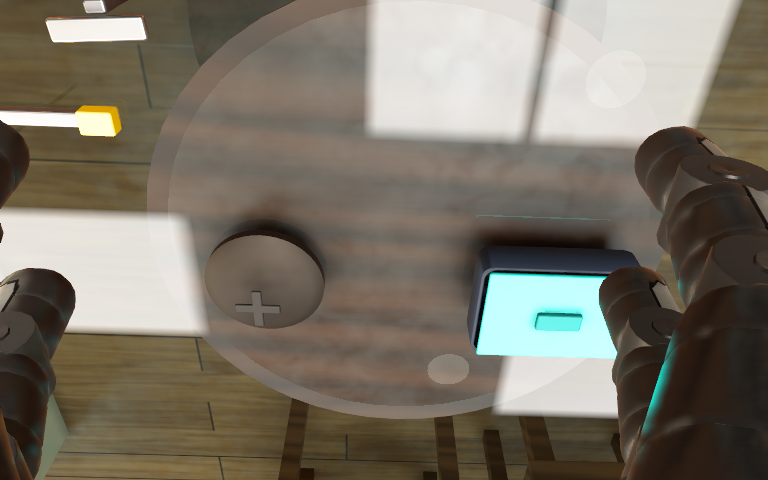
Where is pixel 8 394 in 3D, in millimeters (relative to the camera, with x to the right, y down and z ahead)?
(-67, 28, 104)

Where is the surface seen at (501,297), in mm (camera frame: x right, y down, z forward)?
(92, 45, 455)

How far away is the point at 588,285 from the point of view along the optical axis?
0.448 m

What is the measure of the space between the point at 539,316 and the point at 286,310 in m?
0.210

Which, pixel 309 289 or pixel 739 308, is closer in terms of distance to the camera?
pixel 739 308

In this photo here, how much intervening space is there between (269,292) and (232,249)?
4.9 centimetres

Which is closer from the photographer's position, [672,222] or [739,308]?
[739,308]

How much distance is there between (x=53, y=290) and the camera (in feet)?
0.439

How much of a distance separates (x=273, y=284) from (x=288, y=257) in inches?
1.23

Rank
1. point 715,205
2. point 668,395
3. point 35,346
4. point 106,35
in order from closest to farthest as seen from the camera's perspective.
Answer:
point 668,395, point 715,205, point 35,346, point 106,35

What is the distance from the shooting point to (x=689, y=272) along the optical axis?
0.088 m

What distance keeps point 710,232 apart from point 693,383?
0.038 m

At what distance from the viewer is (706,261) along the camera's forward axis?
8.2cm

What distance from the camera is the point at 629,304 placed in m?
0.135

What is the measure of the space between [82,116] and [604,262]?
40.0 centimetres

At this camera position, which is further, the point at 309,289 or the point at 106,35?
the point at 309,289

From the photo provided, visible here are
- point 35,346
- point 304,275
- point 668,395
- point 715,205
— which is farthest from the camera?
point 304,275

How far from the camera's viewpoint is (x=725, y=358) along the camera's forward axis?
6.2 cm

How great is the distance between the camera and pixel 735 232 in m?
0.086

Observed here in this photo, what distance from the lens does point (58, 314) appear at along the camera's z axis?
0.131 meters

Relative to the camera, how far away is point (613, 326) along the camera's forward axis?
0.136 meters

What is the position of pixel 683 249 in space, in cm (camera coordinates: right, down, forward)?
(4.8, 0.2, 9.3)
